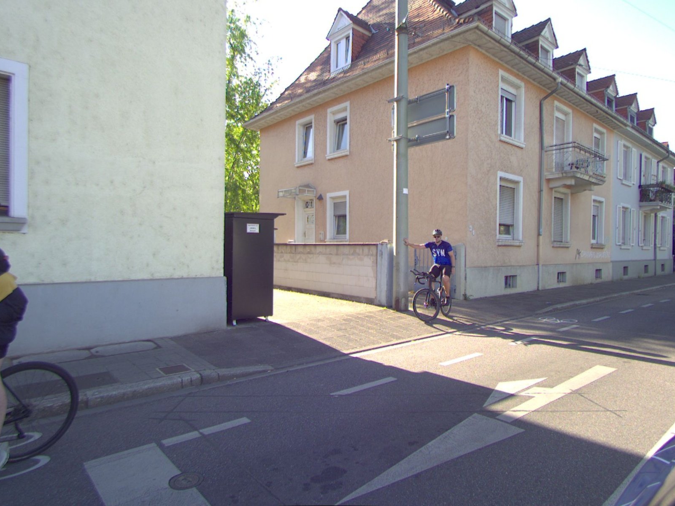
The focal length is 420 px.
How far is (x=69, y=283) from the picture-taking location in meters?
5.64

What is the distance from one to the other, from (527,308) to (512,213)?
445 cm

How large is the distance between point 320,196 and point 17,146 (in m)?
12.4

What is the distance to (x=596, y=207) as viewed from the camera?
62.4ft

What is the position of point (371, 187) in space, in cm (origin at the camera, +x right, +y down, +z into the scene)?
(120, -226, 1510)

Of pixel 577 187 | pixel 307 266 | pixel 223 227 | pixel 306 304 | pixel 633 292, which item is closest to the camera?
pixel 223 227

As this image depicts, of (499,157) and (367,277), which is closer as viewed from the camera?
(367,277)

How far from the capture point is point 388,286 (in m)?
9.93

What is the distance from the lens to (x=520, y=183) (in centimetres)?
1441

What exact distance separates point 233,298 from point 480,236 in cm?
814

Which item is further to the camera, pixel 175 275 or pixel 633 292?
pixel 633 292

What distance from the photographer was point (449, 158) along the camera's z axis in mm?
12660

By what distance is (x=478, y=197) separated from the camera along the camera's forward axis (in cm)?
1254

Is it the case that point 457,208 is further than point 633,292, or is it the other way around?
point 633,292

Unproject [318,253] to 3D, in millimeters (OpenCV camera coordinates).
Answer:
(-539, 9, 11892)

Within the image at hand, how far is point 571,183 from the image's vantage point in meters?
17.0

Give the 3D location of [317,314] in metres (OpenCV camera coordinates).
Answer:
(-0.42, 1.21, 8.47)

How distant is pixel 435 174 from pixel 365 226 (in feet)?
11.0

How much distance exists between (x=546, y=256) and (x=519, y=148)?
13.6ft

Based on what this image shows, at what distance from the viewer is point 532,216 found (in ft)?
48.6

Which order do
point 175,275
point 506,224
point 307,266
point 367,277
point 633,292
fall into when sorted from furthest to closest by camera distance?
point 633,292
point 506,224
point 307,266
point 367,277
point 175,275

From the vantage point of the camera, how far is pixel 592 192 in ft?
60.7

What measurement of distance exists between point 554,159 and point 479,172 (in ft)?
17.4
